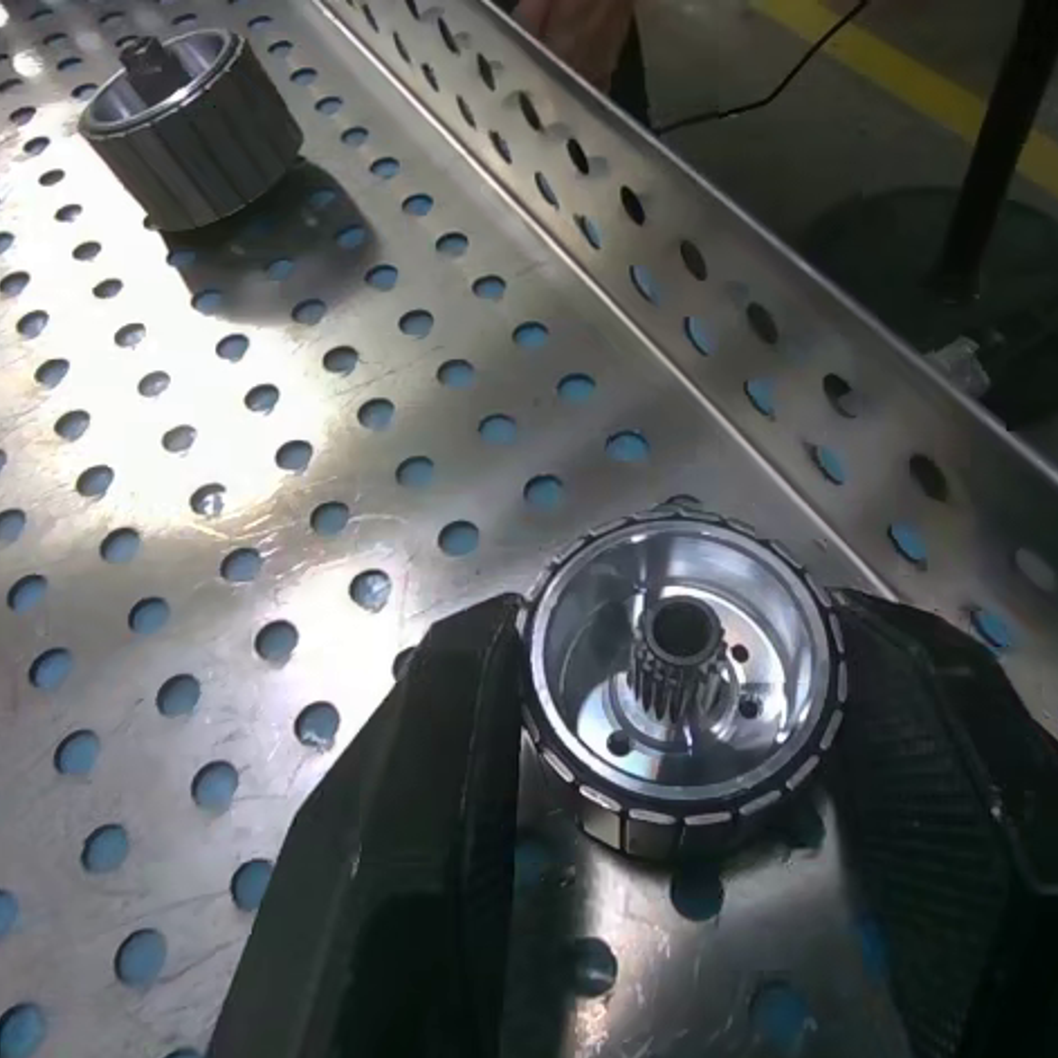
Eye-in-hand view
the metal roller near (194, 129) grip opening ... 35 millimetres.
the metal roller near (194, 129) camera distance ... 162 millimetres.
